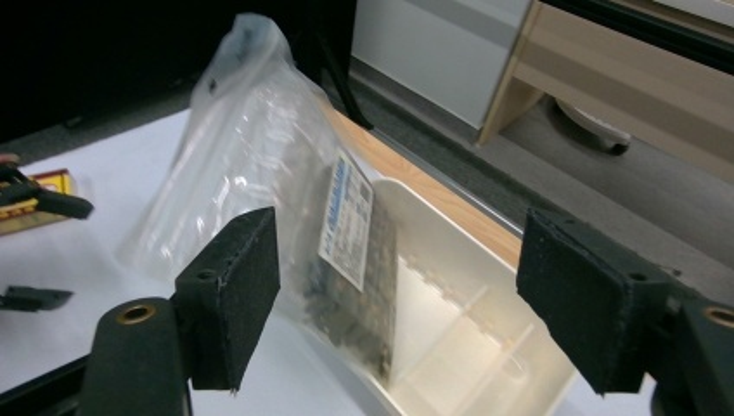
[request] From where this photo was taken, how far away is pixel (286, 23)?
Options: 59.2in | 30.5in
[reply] 59.2in
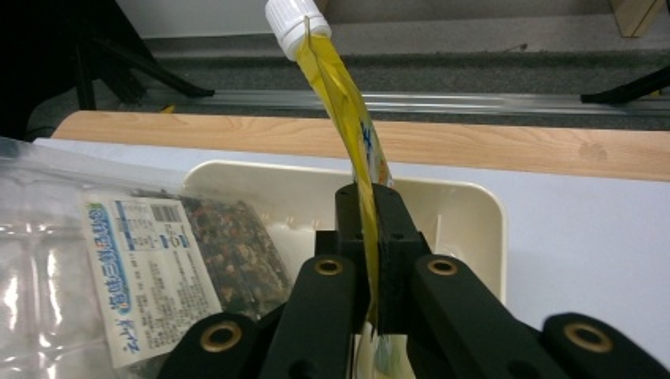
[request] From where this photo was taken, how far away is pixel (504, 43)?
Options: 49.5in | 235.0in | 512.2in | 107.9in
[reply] 49.5in
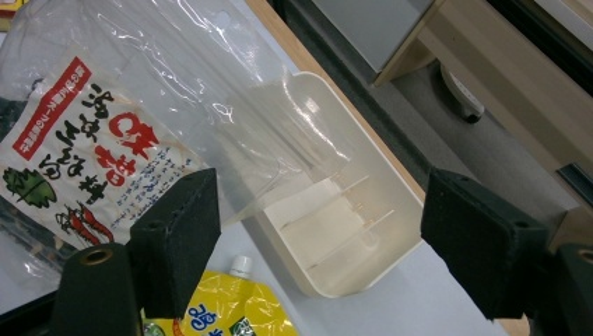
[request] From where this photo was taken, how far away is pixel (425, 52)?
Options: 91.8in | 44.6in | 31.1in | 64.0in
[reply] 64.0in
